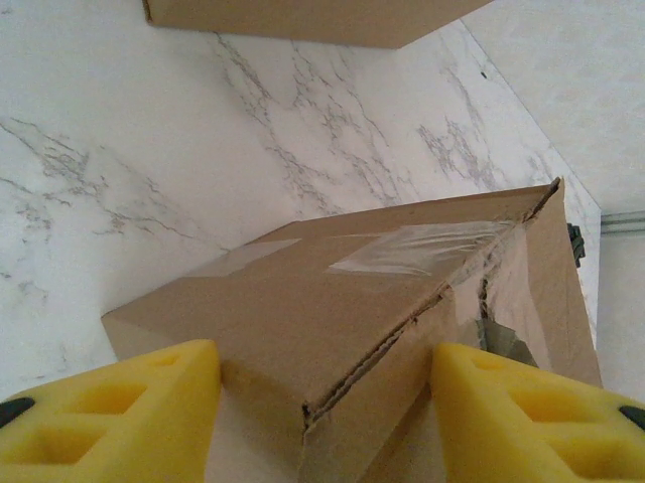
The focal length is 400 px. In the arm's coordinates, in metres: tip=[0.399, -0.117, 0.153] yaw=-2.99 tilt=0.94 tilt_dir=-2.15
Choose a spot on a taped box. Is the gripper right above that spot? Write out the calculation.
Taped box: at (326, 314)
Spot straight below the gripper: (325, 362)
Error right in the picture ≈ 0.003 m
Error up in the picture ≈ 0.011 m
Picture right, in the arm's axes = (cos(yaw), sin(yaw)) = (cos(-2.99), sin(-2.99)) = (-0.989, -0.151)
Picture up, in the arm's axes = (-sin(yaw), cos(yaw)) = (0.151, -0.989)
Move = error right * picture right + error up * picture up = 0.003 * (-0.989, -0.151) + 0.011 * (0.151, -0.989) = (-0.001, -0.011) m
New position = tip + move = (0.399, -0.117) + (-0.001, -0.011) = (0.398, -0.128) m
Length of the move = sqrt((-0.001)^2 + (-0.011)^2) = 0.011 m
Lined up (within 0.02 m)? 0.011 < 0.02, so yes
